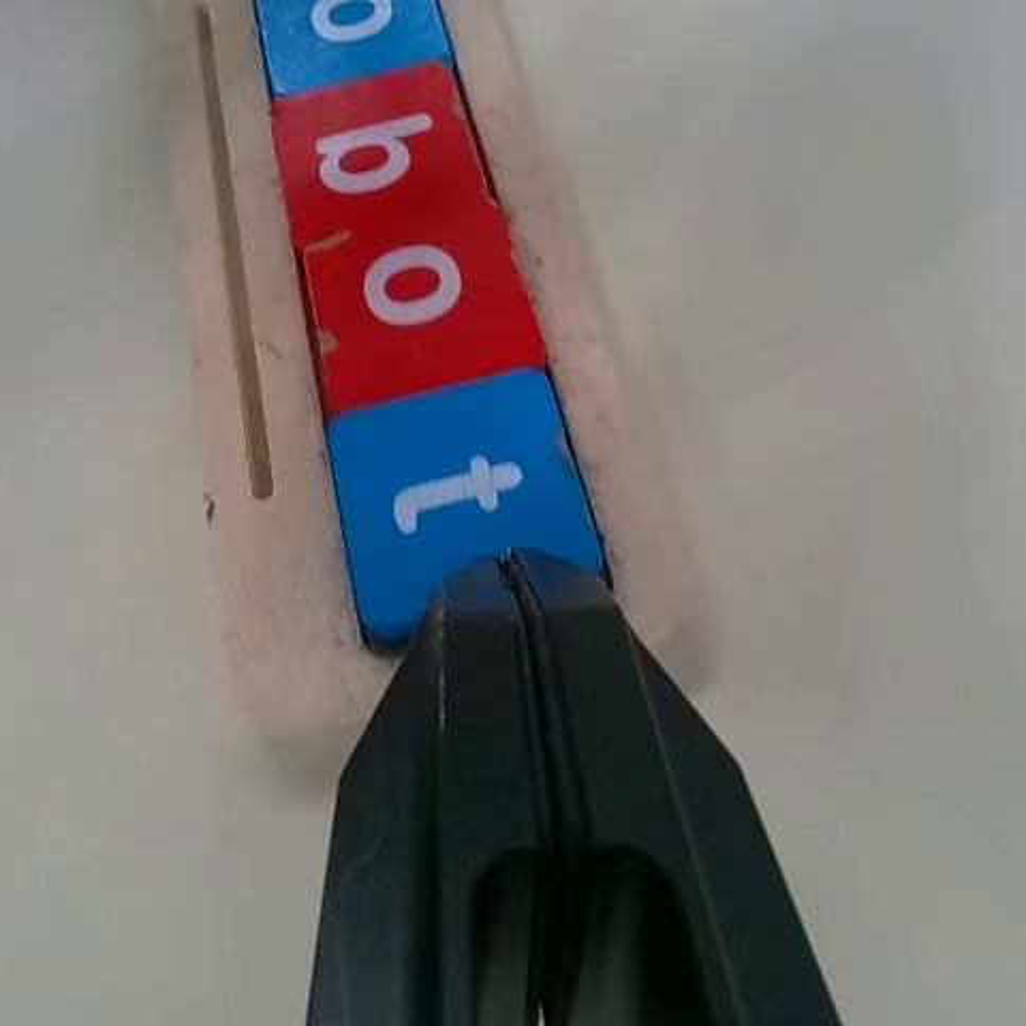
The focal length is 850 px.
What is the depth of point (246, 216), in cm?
13.4
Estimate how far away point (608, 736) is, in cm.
6.3
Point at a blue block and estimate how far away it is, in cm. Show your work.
Location: (456, 475)
Opposite edges: (344, 537), (574, 465)
Apparent size = √((574 − 344)² + (537 − 465)²) = 241 px
True size ≈ 3.0 cm
Depth = focal length × true size / apparent size = 850 × 3.0 / 241 = 10.6 cm
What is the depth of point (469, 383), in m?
0.110
